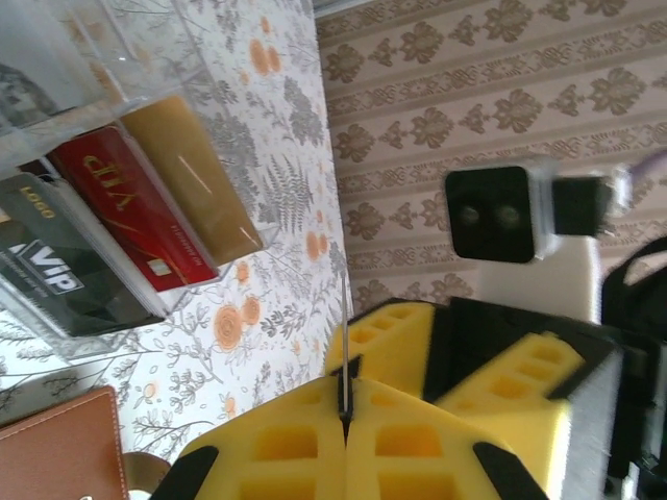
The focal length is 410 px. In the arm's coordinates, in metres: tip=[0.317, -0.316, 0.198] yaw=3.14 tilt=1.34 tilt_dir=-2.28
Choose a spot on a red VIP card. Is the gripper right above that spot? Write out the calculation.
Red VIP card: pixel (100, 161)
Going straight down, the gripper lands: left of the picture
Error right in the picture ≈ 0.010 m
Error up in the picture ≈ 0.101 m
Picture right, in the arm's axes = (cos(yaw), sin(yaw)) = (cos(3.14), sin(3.14)) = (-1.000, 0.002)
Picture up, in the arm's axes = (-sin(yaw), cos(yaw)) = (-0.002, -1.000)
Move = error right · picture right + error up · picture up = 0.010 · (-1.000, 0.002) + 0.101 · (-0.002, -1.000) = (-0.010, -0.101) m
Goal = tip + move = (0.317, -0.316) + (-0.010, -0.101) = (0.307, -0.417) m
Length of the move = √((-0.010)² + (-0.101)²) = 0.101 m
Lined up (within 0.02 m)? 0.101 ≥ 0.02, so no
